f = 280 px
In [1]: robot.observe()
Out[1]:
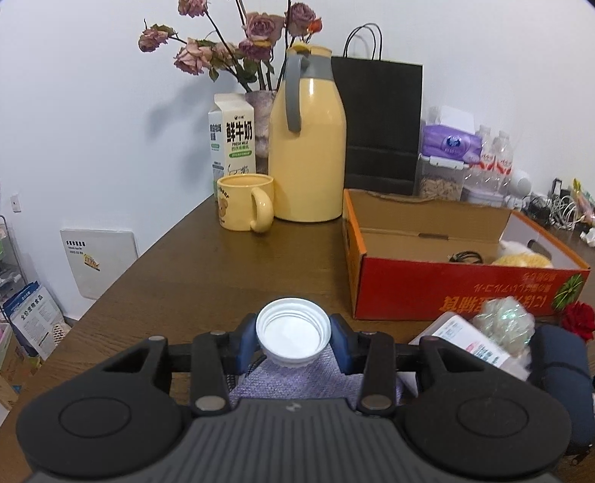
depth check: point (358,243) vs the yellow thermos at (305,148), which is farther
The yellow thermos at (305,148)
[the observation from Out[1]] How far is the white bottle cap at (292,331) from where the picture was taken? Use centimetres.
About 13.5 cm
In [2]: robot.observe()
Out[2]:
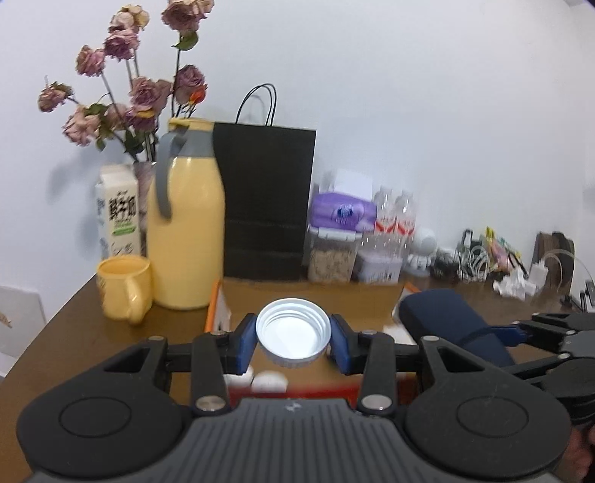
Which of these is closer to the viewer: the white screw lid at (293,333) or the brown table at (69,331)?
The white screw lid
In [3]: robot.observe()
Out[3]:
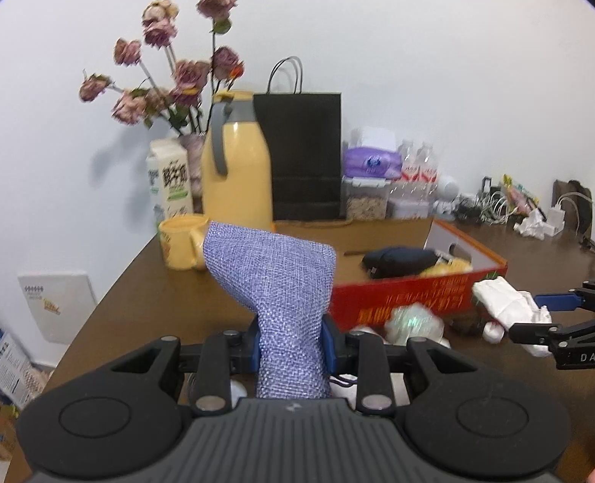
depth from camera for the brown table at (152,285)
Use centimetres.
About 42.6 cm
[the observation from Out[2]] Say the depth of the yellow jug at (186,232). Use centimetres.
About 41.6 cm
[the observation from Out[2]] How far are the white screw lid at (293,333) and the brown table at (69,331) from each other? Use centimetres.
About 40.0 cm
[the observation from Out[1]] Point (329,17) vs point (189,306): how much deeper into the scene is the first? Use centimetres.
About 25.7 cm
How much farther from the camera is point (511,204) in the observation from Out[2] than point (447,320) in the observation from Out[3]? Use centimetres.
49.2 cm
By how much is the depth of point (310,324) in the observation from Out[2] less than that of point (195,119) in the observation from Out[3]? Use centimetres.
43.3 cm
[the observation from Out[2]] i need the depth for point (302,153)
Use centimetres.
About 54.9 cm
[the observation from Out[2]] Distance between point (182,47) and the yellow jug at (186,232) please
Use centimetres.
About 29.7 cm
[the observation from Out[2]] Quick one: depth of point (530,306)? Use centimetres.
About 56.4 cm
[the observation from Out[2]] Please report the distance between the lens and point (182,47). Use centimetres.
About 33.5 cm
